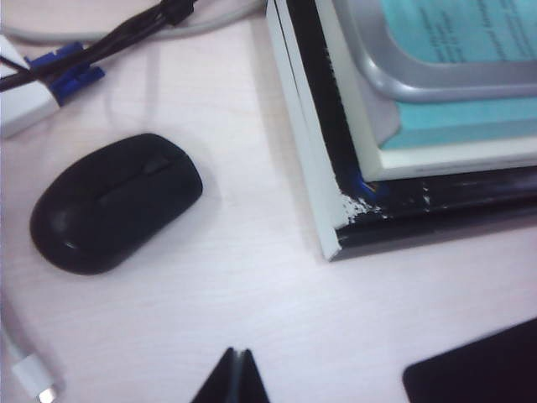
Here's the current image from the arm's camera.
Question: Which vertical rule-of-thirds line is the white power strip at 30,102 farther from: left or right?
Answer: Right.

Question: Seen by the camera, which item is not farther right, the white power strip at 30,102 or the black mouse at 118,195?
Answer: The white power strip.

Question: In a left-right flipped copy of this image, is the black mouse at 118,195 to the left or right of the gripper?
Answer: Right.

